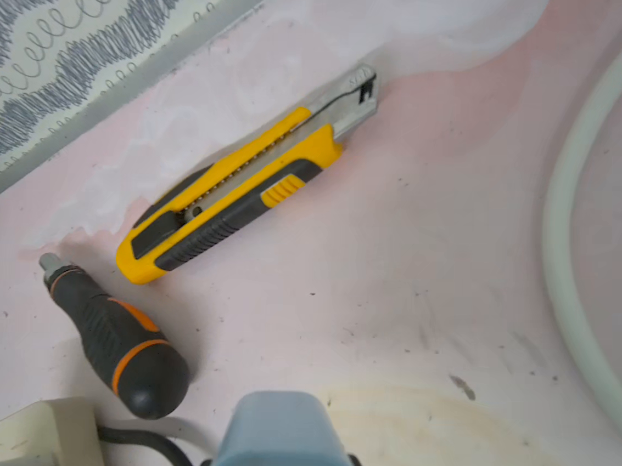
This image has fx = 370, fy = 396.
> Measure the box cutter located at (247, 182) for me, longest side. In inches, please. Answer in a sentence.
A ruler laid along the box cutter located at (247, 182) would read about 6.0 in.
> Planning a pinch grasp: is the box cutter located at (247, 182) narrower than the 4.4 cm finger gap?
Yep.
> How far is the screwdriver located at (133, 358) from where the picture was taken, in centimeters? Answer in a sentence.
The screwdriver located at (133, 358) has a depth from the camera of 16.9 cm.
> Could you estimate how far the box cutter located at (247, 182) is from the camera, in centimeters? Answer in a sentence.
Looking through the camera, the box cutter located at (247, 182) is about 16.4 cm away.
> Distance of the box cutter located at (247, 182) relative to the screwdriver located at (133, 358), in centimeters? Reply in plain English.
Straight-line distance, the screwdriver located at (133, 358) to the box cutter located at (247, 182): 9.1 cm.
